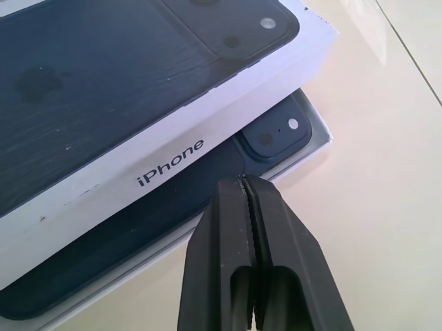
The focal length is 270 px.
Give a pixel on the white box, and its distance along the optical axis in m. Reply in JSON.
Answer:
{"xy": [304, 155], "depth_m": 0.159}

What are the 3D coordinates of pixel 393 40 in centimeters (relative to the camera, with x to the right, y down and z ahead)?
(14.6, -10.4, 22.3)

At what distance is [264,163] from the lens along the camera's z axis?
14.6 centimetres

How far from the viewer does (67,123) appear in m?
0.084

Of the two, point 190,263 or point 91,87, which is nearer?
point 190,263

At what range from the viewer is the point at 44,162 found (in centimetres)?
7.9

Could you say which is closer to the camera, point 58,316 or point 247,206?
point 247,206

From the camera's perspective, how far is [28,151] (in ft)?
0.265

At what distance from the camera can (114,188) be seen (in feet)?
0.292

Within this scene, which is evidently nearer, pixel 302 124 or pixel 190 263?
pixel 190 263

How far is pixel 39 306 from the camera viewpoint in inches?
4.21

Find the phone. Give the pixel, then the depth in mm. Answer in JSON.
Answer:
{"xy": [273, 141], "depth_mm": 146}

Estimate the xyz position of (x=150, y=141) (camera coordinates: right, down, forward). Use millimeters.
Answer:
(-21, -8, 86)

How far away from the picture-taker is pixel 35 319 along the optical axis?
0.363 ft

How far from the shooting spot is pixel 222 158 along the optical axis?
0.427ft

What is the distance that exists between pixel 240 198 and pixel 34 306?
97 mm

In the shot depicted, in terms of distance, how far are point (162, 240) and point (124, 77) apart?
0.074m

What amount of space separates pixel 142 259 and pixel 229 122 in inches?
2.92
